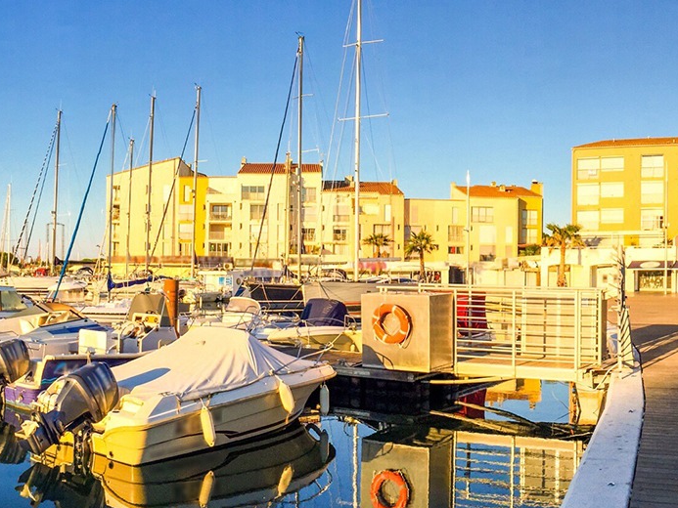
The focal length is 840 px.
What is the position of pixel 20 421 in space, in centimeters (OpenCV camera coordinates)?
(-645, 339, 1657)

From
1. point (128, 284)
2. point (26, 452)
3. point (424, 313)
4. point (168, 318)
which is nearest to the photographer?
point (26, 452)

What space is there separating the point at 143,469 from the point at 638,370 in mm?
9030

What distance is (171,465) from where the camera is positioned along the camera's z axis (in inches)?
511

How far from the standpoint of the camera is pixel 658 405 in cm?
1202

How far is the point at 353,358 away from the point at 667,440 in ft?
32.9

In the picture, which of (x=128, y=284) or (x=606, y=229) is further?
(x=606, y=229)

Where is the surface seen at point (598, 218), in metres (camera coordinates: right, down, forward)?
(23.42, -3.20, 78.16)

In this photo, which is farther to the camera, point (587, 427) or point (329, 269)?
point (329, 269)

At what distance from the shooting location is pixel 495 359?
1746 centimetres

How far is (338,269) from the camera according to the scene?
49.2m

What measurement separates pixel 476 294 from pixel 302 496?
8.70m

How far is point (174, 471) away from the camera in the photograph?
12787 mm

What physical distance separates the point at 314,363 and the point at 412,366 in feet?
7.85

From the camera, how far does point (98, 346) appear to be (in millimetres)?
18306

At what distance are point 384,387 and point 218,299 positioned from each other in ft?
93.8

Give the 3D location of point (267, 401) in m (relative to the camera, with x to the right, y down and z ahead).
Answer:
(-1.25, 2.57, 14.56)

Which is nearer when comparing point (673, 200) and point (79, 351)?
point (79, 351)

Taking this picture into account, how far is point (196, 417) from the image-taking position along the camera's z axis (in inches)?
514

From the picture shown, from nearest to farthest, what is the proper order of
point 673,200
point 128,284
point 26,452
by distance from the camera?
1. point 26,452
2. point 128,284
3. point 673,200

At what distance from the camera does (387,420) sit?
1757 centimetres

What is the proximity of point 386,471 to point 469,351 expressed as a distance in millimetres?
6242

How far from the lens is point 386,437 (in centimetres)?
1619
